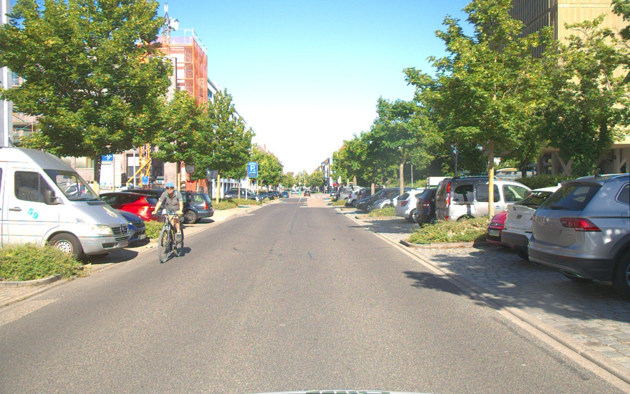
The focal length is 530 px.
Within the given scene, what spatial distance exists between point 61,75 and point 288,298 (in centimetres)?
1218

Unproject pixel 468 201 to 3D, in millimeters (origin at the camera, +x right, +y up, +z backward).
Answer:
(4694, -217, -16725)

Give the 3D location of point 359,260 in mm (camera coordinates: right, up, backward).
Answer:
(841, -1364, -11308)

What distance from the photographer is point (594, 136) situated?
1102 inches

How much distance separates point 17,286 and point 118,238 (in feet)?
9.86

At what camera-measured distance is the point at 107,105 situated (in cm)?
1763

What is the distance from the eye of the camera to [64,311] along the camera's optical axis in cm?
694

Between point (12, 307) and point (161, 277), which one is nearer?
point (12, 307)

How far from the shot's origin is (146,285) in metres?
8.73

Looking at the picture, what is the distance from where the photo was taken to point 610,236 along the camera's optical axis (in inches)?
277

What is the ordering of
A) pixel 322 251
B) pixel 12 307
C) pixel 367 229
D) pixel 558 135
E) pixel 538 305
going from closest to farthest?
pixel 538 305
pixel 12 307
pixel 322 251
pixel 367 229
pixel 558 135

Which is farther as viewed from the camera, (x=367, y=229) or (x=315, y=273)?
(x=367, y=229)

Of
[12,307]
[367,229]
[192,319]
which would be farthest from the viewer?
[367,229]

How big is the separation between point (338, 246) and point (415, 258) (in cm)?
290

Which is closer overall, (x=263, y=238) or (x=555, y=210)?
(x=555, y=210)

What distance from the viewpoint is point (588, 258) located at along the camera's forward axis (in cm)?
705

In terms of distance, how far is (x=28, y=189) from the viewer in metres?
11.4

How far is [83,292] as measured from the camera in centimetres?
825

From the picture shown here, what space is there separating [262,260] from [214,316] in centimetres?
514

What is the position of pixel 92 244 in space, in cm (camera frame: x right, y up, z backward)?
(-480, -101, -1116)

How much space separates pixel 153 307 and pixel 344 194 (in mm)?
47685

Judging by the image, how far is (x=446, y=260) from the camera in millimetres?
11165

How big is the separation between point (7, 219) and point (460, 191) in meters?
12.5
